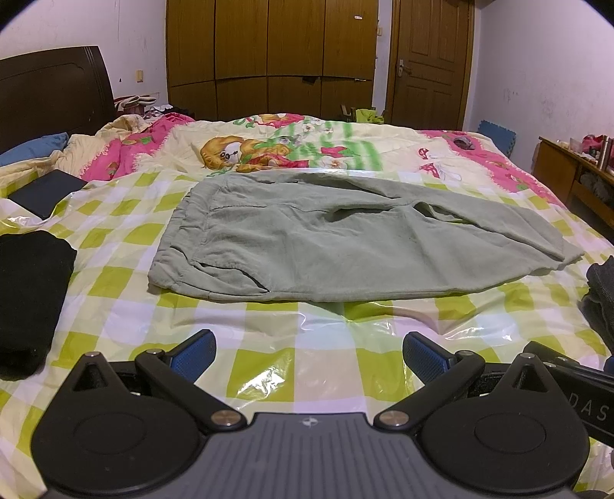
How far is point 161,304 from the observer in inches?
11.89

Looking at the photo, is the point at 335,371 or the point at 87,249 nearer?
the point at 335,371

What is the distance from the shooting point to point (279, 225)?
0.398 m

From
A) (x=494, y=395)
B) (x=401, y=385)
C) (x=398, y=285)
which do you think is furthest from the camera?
(x=398, y=285)

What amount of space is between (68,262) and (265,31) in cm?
220.7

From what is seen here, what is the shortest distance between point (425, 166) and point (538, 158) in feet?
4.071

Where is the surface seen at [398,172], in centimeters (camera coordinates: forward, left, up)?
(63.8, -21.8, 22.4)

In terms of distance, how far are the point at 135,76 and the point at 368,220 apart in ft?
6.557

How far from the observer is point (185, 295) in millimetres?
313

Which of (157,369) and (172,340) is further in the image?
(172,340)

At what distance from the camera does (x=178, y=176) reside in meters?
0.572

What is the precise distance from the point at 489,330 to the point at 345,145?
75.1cm

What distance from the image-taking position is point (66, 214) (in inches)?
17.85

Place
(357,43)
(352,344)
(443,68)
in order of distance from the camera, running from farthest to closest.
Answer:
(443,68) > (357,43) > (352,344)

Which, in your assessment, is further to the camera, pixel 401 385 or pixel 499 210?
pixel 499 210

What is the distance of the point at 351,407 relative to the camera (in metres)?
0.216

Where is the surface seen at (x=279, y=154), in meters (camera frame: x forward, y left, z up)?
(0.710, 0.076, 0.293)

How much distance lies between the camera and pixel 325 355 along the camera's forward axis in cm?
25.7

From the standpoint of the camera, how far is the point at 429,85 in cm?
231.3

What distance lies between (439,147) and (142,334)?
3.312 feet

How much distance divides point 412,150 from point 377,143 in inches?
5.44

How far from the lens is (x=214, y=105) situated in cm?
200.3

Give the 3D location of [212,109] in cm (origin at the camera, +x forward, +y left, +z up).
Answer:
(202.1, 80.0, 129.7)
